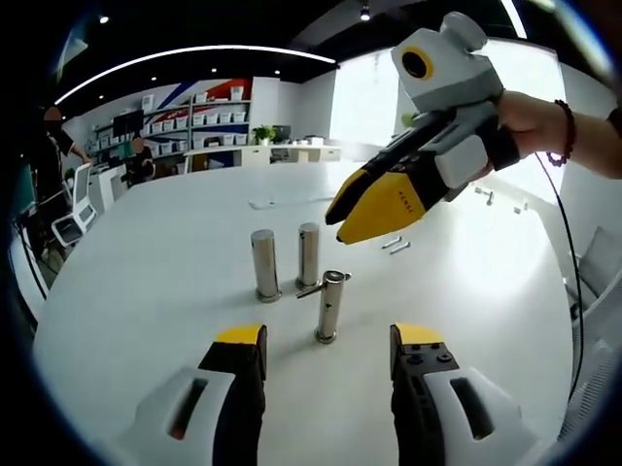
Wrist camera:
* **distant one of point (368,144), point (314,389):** point (368,144)
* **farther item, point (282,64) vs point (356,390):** point (282,64)
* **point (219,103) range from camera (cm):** 361.6
